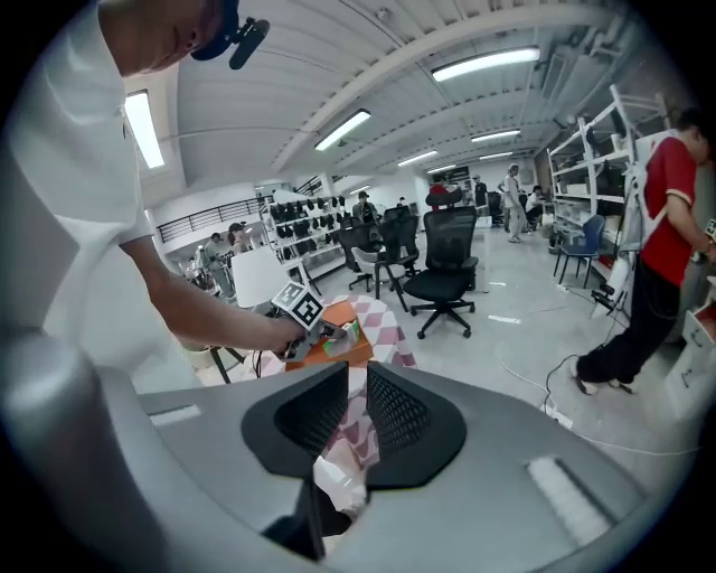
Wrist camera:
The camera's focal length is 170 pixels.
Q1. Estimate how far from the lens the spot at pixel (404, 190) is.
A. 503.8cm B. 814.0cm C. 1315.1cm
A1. A.

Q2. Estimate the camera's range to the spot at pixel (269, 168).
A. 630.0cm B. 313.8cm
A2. B.

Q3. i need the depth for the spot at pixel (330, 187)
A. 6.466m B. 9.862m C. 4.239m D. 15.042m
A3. C.

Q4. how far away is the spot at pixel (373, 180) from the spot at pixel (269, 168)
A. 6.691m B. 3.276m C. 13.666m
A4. B.

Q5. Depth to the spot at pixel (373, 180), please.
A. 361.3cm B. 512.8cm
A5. B.

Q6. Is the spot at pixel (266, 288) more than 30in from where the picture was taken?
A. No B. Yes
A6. A.

